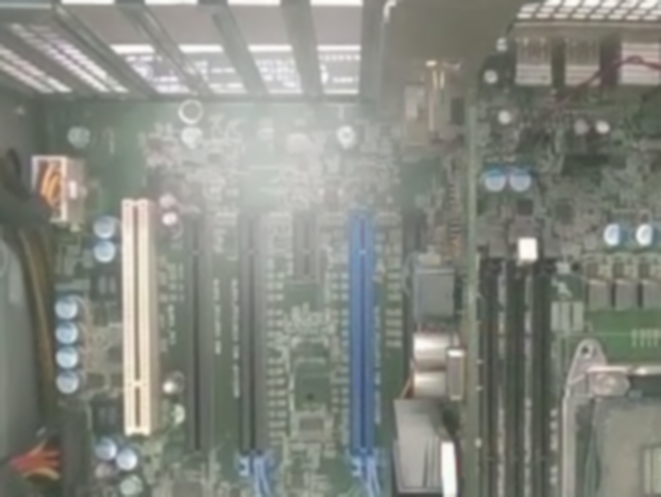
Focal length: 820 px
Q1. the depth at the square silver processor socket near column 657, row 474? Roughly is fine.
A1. 0.30 m

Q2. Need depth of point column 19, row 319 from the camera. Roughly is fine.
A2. 0.30 m

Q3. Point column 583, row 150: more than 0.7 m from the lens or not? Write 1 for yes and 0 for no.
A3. 0

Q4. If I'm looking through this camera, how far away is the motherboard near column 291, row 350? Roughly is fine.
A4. 0.31 m

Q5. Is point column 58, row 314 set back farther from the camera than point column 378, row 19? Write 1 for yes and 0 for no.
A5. 1

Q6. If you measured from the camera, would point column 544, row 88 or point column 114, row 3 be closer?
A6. point column 114, row 3

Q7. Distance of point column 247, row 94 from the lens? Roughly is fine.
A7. 0.31 m

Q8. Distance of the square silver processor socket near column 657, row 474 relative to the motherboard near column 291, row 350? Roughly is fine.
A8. 0.15 m

